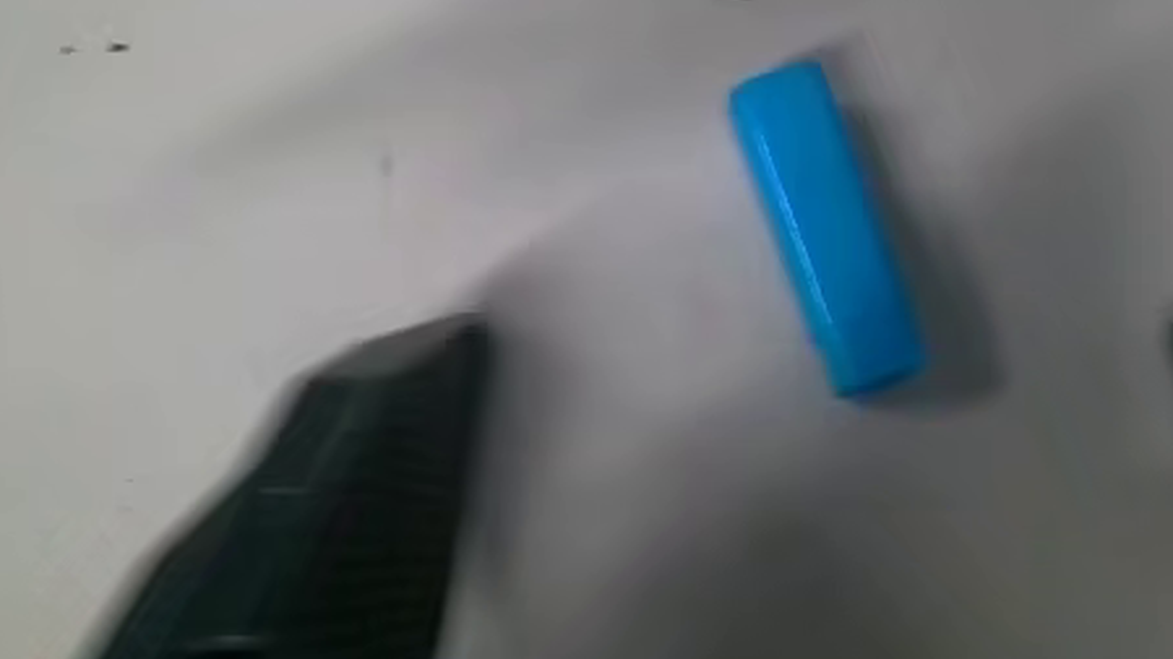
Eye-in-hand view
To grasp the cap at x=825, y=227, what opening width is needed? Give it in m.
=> 0.010 metres.
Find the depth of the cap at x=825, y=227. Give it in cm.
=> 10.1 centimetres.
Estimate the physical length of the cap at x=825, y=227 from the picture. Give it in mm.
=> 34 millimetres.
